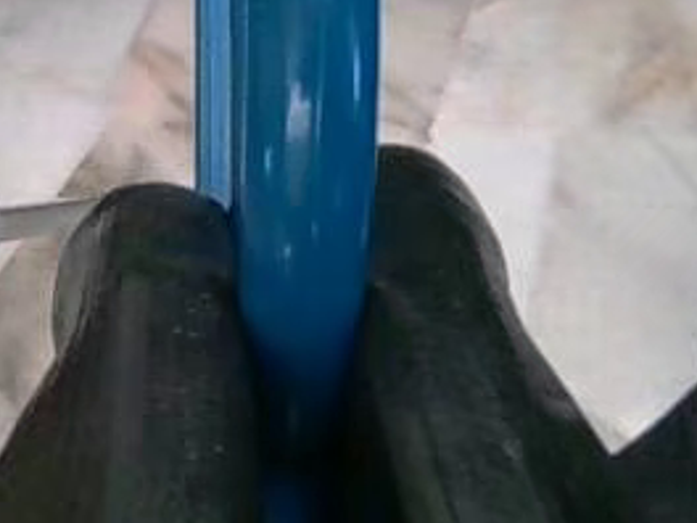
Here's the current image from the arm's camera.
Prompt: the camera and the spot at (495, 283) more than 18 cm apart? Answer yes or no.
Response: no

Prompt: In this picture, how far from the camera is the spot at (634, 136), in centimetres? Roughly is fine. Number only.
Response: 95

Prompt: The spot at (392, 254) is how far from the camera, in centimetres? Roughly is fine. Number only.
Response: 8

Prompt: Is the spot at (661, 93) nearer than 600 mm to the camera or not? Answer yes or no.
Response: no

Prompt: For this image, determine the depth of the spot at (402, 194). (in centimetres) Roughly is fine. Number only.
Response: 8

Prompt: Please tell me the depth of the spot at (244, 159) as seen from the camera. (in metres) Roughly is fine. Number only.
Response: 0.07

